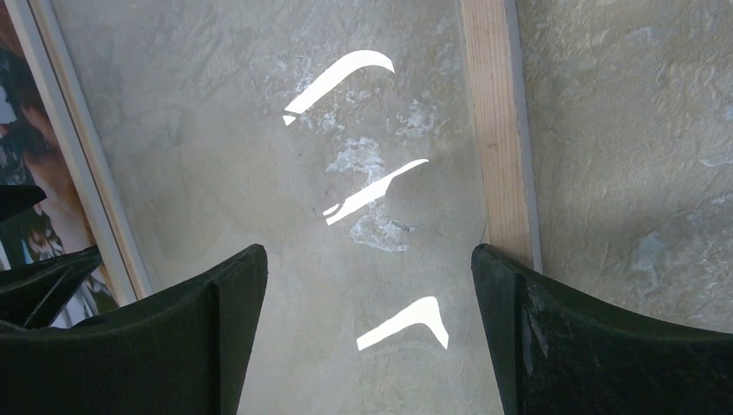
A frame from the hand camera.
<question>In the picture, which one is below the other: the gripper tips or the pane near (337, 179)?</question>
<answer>The gripper tips</answer>
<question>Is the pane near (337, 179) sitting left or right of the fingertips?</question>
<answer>Left</answer>
